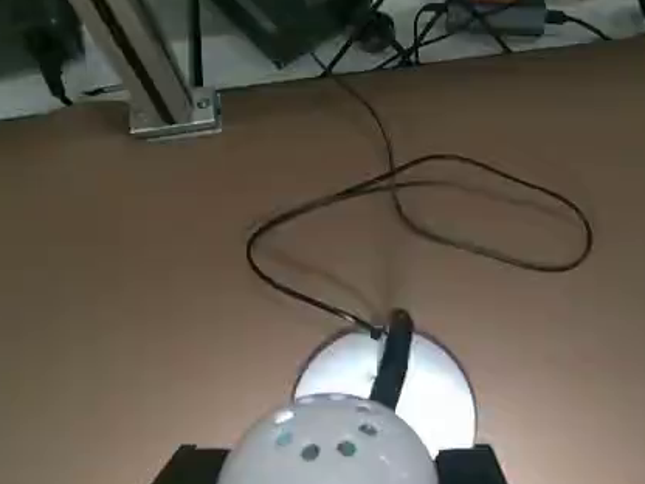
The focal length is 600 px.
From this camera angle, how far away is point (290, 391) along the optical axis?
18.46 inches

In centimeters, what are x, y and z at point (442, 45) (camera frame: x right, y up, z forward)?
(11.8, 19.1, 58.8)

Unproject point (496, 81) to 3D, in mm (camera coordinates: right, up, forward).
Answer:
(165, 152, 564)

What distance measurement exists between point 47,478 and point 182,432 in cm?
10.6

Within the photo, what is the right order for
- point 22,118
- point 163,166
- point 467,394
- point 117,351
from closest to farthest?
point 467,394
point 117,351
point 163,166
point 22,118

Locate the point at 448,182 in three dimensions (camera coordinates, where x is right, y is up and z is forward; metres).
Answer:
(0.112, 0.053, 0.527)

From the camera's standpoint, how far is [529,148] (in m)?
0.533

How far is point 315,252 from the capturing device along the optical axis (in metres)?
0.513

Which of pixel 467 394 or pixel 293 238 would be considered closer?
pixel 467 394

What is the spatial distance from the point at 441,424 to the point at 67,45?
491mm

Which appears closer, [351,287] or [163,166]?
[351,287]

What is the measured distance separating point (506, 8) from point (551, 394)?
362 millimetres

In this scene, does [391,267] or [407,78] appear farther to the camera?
[407,78]

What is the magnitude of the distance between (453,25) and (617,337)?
333 millimetres

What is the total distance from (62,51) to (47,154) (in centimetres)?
10.5

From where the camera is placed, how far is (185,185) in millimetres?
551

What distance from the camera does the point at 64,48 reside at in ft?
1.981

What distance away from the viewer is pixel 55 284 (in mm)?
526

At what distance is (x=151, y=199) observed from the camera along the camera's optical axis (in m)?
0.549

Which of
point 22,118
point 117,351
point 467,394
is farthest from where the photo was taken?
point 22,118

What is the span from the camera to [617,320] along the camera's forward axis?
1.519 feet

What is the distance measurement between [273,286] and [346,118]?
17.5 centimetres

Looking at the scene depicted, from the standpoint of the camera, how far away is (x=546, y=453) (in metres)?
0.430
